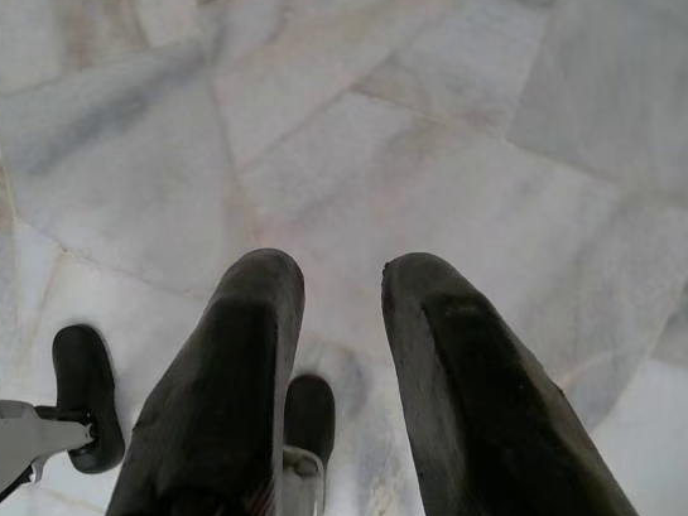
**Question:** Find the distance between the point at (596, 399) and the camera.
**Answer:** 67.6 cm

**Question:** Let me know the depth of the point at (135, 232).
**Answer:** 68.8 cm

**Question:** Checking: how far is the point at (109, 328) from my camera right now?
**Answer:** 68.3 cm

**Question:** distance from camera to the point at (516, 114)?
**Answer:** 69.4 cm

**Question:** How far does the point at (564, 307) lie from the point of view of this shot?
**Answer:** 68.2 cm

